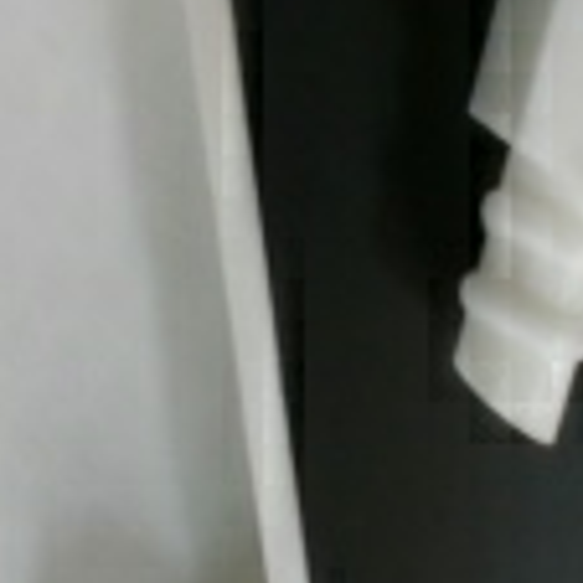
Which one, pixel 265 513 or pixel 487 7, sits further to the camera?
pixel 487 7

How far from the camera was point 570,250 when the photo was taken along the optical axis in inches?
5.34

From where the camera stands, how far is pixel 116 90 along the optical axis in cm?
15.8

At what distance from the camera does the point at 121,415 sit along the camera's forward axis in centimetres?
16.7

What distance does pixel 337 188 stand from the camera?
0.539ft

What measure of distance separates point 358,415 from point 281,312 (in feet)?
0.068

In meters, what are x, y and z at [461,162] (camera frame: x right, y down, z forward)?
(0.035, -0.015, 0.165)

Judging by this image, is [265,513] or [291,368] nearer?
[265,513]

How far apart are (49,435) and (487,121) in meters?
0.093

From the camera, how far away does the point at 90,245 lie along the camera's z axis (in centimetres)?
16.2

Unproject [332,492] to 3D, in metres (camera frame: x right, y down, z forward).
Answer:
(0.009, 0.024, 0.172)

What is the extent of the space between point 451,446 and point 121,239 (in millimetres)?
73

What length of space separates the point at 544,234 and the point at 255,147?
0.187ft

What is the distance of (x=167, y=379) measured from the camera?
166 millimetres

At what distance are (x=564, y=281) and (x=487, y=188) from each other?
31mm

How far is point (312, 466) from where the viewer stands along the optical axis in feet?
0.562

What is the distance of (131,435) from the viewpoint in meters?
0.167

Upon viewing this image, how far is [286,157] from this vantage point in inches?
6.41

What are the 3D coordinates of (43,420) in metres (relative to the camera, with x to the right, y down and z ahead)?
(-0.050, 0.015, 0.166)
